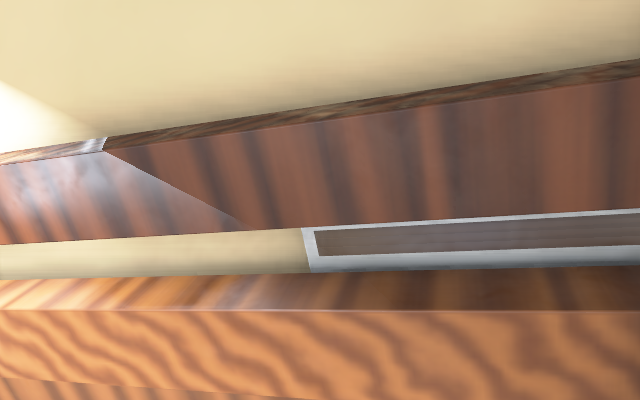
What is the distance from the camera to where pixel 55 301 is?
0.427m

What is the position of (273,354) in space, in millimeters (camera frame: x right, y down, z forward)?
(-39, 129, 362)

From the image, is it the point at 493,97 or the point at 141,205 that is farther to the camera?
the point at 141,205

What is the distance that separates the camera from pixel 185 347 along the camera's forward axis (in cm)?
38.7

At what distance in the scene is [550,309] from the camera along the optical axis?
284mm

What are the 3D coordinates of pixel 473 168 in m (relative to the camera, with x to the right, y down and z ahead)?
(0.098, -0.020, 0.279)

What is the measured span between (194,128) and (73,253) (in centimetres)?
26.3

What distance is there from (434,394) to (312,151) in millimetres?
209

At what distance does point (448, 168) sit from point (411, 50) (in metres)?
0.102

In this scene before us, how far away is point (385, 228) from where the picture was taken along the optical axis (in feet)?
1.206

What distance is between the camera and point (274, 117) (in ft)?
1.103

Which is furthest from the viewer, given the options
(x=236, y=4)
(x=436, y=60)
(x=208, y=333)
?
(x=208, y=333)

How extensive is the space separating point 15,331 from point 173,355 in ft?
0.601

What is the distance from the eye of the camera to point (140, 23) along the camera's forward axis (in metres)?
0.372

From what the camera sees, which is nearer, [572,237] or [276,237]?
[572,237]

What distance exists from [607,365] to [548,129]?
163mm

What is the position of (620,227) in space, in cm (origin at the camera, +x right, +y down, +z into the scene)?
(22.0, 2.0, 31.8)

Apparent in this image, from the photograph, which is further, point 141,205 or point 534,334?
point 141,205

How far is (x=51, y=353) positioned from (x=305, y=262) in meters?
0.276

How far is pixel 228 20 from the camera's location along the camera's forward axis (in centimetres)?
35.2

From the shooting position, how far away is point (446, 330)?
30.9cm

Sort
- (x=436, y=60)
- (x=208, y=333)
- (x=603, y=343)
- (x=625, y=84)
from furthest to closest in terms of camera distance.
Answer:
(x=208, y=333), (x=436, y=60), (x=603, y=343), (x=625, y=84)

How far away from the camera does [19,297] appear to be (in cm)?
45.0
